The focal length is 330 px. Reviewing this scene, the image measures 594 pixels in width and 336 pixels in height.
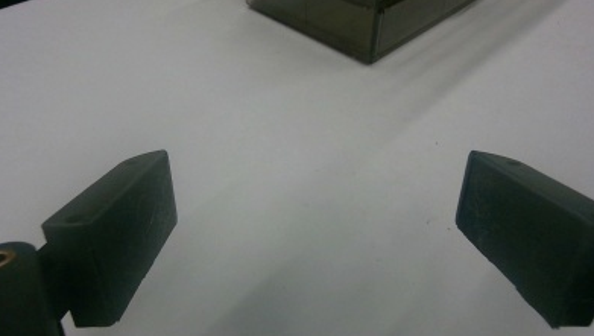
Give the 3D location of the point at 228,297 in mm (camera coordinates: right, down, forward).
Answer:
(-25, 46, 117)

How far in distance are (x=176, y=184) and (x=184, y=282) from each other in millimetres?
49

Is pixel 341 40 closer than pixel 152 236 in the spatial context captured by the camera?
No

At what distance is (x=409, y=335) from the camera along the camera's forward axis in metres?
0.106

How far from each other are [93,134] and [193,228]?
0.298 feet

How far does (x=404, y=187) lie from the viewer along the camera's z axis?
0.483ft

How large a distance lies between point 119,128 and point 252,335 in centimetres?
13.6

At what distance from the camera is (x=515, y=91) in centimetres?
19.0

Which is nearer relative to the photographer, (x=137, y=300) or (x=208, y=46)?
(x=137, y=300)

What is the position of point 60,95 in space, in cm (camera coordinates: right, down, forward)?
(-14.9, -4.6, 20.5)

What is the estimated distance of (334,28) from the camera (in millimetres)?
215

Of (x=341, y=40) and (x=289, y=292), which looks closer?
(x=289, y=292)

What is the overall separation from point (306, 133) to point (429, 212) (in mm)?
72

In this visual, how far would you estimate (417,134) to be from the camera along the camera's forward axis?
17.0 cm

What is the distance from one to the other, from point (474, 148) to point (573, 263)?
0.108 m

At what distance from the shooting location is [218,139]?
173 mm

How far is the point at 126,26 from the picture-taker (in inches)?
10.50

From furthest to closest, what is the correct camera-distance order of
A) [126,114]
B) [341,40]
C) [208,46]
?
[208,46] > [341,40] > [126,114]

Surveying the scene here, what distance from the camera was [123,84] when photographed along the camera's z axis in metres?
0.210

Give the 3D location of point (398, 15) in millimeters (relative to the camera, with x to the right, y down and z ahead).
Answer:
(62, -92, 201)

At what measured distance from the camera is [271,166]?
0.521 feet

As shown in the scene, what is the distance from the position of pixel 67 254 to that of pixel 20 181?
5.20 inches

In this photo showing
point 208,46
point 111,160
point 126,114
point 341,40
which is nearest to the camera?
point 111,160
